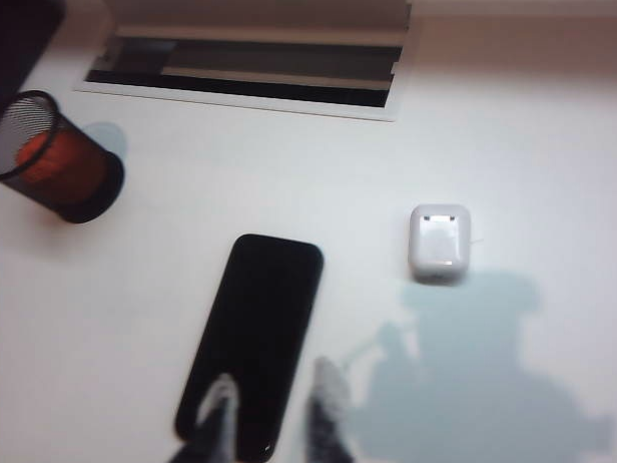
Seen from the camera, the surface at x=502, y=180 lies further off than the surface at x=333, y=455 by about 278 mm.
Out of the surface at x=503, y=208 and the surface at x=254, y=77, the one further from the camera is the surface at x=254, y=77.
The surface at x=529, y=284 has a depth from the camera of 322 mm.
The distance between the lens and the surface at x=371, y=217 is 376 mm.
